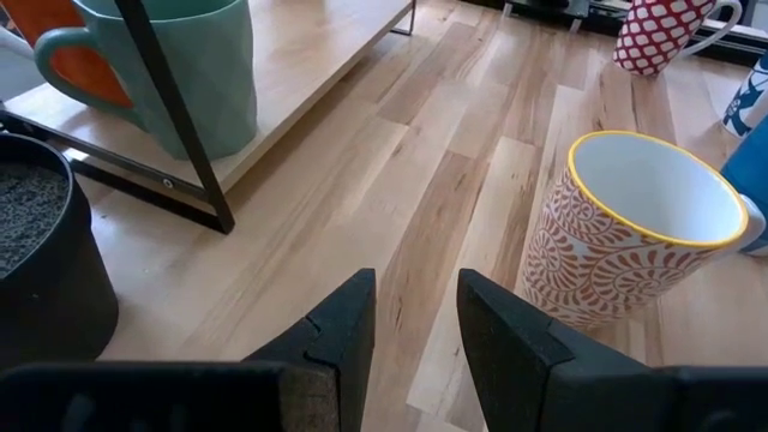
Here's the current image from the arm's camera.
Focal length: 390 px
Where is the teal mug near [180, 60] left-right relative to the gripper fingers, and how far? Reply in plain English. Estimate: 12.3 cm left.
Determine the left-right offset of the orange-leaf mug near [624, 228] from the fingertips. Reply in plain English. It comes to 9.9 cm right.
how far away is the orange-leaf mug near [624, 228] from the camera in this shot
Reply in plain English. Estimated at 17.7 cm.
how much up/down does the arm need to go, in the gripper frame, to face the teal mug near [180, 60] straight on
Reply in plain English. 6.5 cm up in the wrist view.
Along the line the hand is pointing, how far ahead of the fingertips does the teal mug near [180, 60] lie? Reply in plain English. That'd be 13.1 cm.
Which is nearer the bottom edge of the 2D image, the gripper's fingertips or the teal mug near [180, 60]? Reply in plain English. The gripper's fingertips are nearer the bottom of the 2D image than the teal mug near [180, 60].
